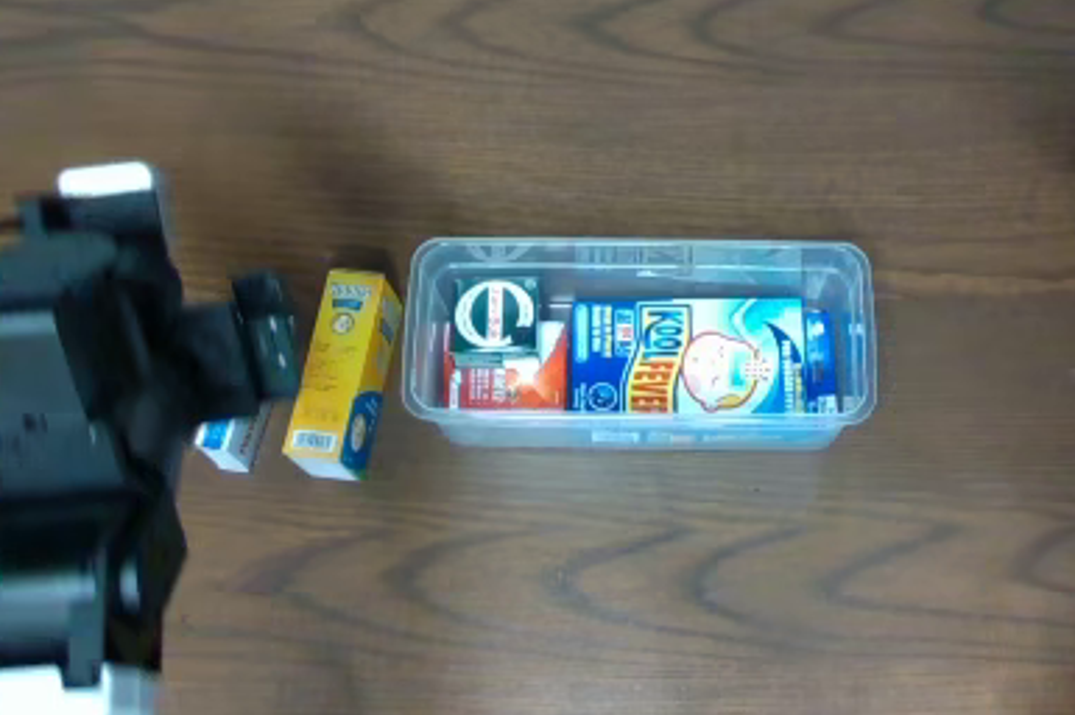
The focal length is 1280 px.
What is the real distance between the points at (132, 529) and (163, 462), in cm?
5.7
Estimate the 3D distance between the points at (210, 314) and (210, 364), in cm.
2.7
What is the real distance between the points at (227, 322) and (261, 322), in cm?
2.6
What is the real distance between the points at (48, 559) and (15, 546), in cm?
1.4
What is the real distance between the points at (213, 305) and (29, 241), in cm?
10.4
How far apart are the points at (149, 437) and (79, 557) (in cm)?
8.6
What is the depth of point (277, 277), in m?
0.619
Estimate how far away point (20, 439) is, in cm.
47.5
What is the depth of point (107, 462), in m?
0.482
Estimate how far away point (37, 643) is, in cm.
43.7
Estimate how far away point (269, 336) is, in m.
0.627
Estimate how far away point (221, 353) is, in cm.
60.5
